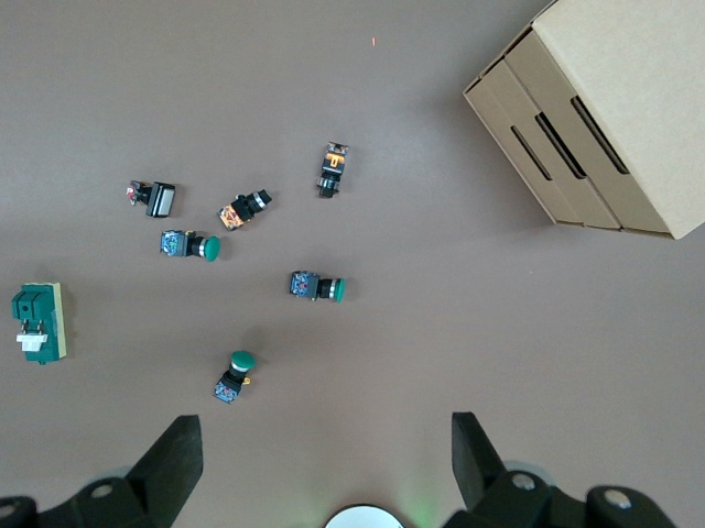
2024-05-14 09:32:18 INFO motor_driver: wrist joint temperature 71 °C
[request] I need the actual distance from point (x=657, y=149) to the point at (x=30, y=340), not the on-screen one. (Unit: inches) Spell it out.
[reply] thirty-two inches
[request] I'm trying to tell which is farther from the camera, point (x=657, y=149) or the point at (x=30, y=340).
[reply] the point at (x=30, y=340)
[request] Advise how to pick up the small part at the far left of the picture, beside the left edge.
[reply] Grip it gently by its sides
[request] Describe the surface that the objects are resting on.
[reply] They are resting on a plain, smooth grey surface.
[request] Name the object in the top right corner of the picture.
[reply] A cream cabinet with drawers
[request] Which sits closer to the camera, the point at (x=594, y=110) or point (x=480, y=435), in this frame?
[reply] point (x=480, y=435)
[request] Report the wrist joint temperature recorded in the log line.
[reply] The recorded wrist joint temperature is 71 °C.
